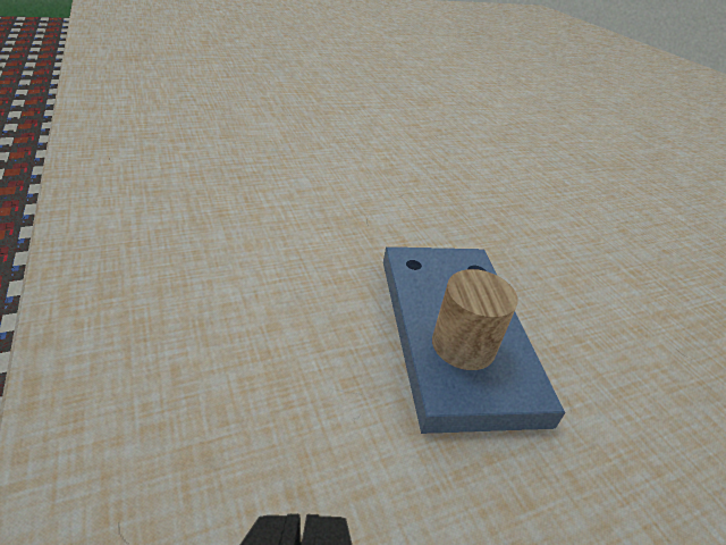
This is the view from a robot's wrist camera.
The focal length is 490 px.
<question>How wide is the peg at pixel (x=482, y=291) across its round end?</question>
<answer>3cm</answer>
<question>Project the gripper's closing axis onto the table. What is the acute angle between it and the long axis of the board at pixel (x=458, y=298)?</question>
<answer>82 deg</answer>
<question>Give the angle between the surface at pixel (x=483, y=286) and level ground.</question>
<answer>0 deg</answer>
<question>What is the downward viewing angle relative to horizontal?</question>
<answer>39 deg</answer>
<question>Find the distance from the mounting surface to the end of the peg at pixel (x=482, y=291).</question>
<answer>3cm</answer>
